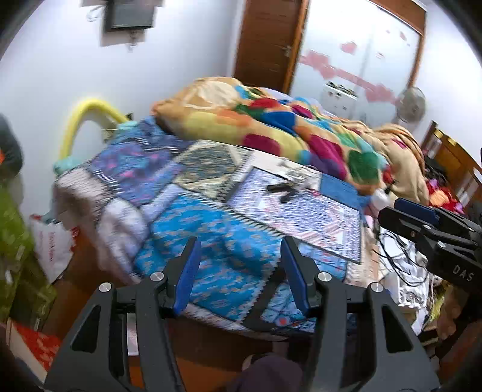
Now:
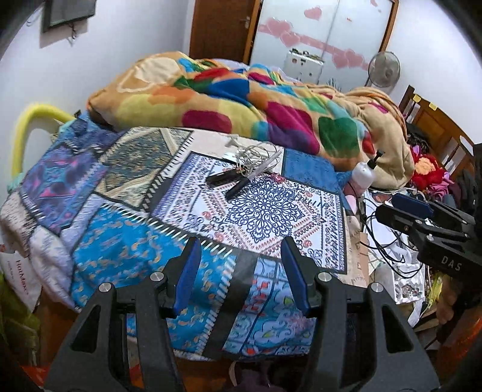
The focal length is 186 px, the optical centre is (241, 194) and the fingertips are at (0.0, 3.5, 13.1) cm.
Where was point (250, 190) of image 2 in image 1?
[296, 198]
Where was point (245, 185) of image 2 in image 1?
[292, 194]
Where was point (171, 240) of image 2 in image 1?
[240, 223]
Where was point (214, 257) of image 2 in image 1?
[270, 238]
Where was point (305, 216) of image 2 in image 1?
[333, 221]
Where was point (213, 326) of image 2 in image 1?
[259, 294]
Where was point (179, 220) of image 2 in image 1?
[246, 211]
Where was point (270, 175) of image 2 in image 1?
[310, 190]
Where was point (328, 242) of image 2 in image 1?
[348, 240]
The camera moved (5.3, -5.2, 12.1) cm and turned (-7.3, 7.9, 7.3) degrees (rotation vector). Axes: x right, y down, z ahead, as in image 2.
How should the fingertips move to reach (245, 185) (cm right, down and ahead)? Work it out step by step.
Same point in image 1: (292, 194)
Lens distortion: too large to triangulate
Estimated depth ≈ 31.2 cm
Right of the camera = (x − centre x) × depth ÷ focal length = (245 − 241) × 31.2 ÷ 186 = 0.7 cm
Down from the camera = (y − centre y) × depth ÷ focal length = (185 − 194) × 31.2 ÷ 186 = -1.5 cm
Offset = (right, down, depth) − fingertips = (0.7, -1.5, 31.2) − (0.0, 3.5, 13.1) = (0.7, -5.0, 18.1) cm
Between the fingers? no
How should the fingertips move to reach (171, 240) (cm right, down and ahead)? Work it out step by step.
Same point in image 1: (240, 223)
Lens distortion: too large to triangulate
Estimated depth ≈ 24.6 cm
Right of the camera ≈ -9.9 cm
Down from the camera ≈ 6.5 cm
Offset = (right, down, depth) − fingertips = (-9.9, 6.5, 24.6) − (0.0, 3.5, 13.1) = (-9.9, 3.0, 11.5) cm
Between the fingers? no
